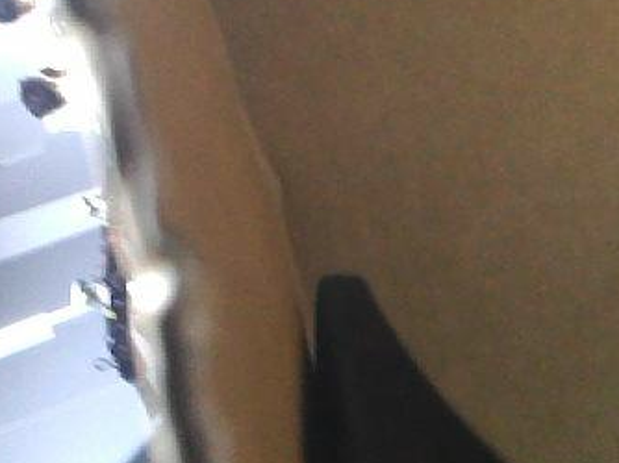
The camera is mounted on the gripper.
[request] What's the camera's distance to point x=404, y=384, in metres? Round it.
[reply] 0.09 metres
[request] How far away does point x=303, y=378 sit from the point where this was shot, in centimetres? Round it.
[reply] 11 centimetres
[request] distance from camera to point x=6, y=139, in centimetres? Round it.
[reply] 323 centimetres
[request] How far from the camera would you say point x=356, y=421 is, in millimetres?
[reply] 85 millimetres
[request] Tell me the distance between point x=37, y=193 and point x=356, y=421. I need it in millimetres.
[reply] 3407 millimetres
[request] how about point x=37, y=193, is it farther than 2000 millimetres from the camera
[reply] yes
